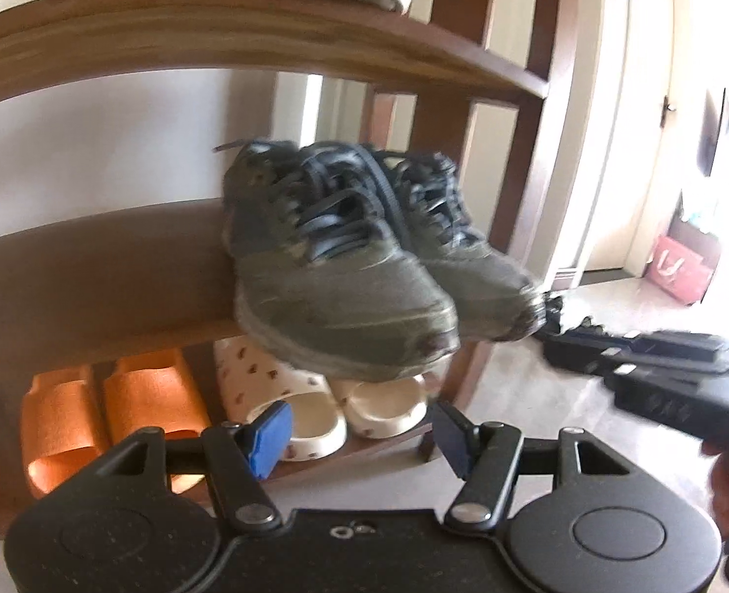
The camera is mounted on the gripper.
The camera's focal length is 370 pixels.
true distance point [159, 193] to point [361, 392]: 0.391 m.
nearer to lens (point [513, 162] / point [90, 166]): Point [513, 162].
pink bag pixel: [680, 271]
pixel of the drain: Drain not visible.
